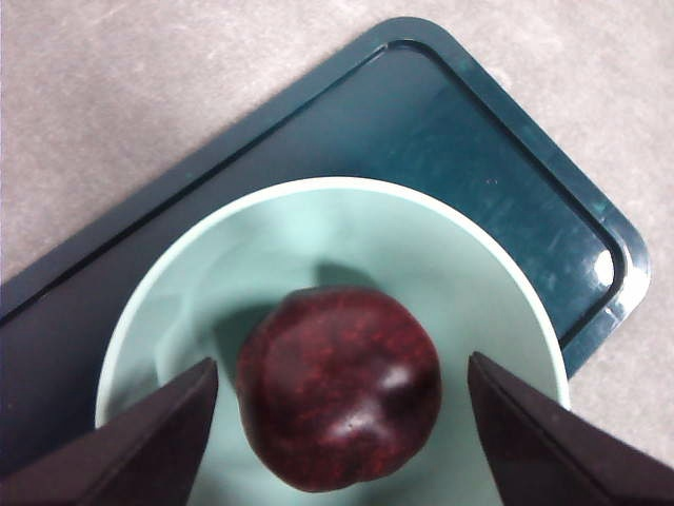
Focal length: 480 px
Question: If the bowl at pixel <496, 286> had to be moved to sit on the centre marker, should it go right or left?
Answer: Left.

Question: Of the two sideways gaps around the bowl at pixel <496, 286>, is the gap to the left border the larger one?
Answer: Yes.

